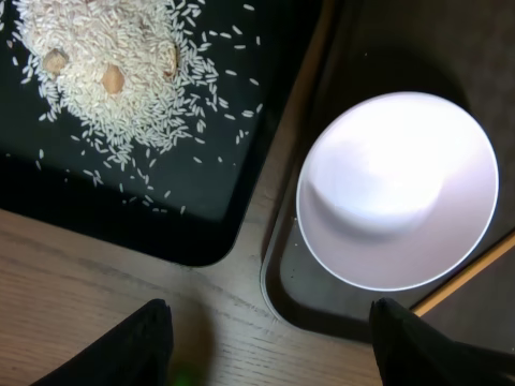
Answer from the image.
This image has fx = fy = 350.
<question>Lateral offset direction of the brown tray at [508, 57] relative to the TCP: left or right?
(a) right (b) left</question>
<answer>(a)</answer>
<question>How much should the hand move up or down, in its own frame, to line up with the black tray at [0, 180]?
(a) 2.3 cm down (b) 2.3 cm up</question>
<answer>(a)</answer>
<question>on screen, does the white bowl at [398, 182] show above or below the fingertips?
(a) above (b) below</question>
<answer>(a)</answer>
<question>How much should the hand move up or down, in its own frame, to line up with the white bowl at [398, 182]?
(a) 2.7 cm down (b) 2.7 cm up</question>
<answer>(a)</answer>
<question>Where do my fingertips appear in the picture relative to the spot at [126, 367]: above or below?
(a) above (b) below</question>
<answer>(a)</answer>
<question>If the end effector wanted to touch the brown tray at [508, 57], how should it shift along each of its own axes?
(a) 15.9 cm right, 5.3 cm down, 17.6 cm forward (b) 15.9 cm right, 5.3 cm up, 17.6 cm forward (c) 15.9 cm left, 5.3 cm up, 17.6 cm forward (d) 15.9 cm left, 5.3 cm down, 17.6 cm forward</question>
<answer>(b)</answer>
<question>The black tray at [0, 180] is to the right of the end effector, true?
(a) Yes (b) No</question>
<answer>(b)</answer>
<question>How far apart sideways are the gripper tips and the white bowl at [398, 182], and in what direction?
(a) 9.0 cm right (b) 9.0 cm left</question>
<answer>(a)</answer>
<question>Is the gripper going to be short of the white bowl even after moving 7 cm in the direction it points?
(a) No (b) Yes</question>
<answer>(b)</answer>
